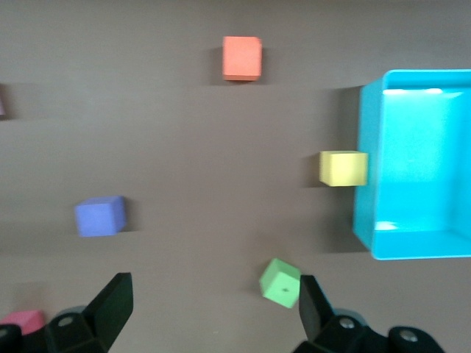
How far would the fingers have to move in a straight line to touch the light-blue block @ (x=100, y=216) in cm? 41.8 centimetres
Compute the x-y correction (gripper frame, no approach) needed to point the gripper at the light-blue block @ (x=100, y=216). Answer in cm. 23.2 centimetres left, 5.0 centimetres down
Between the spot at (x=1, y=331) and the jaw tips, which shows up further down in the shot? the spot at (x=1, y=331)
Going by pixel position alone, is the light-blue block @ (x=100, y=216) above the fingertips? yes
